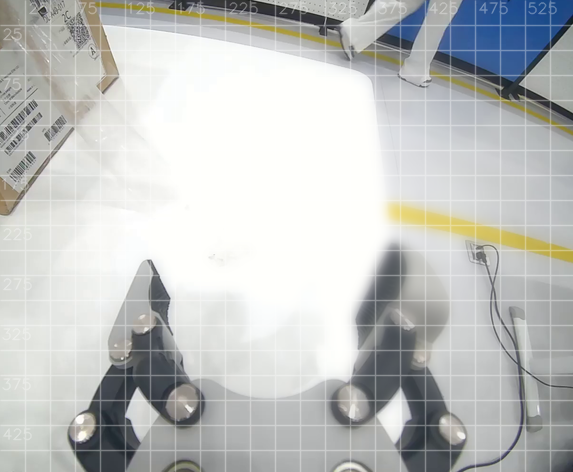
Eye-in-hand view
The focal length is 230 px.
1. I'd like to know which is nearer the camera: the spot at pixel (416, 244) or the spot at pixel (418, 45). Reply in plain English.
The spot at pixel (416, 244) is nearer the lens.
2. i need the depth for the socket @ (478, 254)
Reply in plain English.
110.7 centimetres or so.
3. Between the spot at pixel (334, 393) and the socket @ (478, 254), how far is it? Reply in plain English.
Straight line: 139.7 centimetres.
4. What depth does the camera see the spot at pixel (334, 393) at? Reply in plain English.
The camera is 5.8 centimetres from the spot at pixel (334, 393).
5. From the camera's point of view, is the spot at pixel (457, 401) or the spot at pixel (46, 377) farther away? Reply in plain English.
The spot at pixel (457, 401) is more distant.
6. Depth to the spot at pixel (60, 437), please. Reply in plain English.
I'd say 13.7 centimetres.
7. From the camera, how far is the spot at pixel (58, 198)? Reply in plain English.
Roughly 20.9 centimetres from the viewpoint.
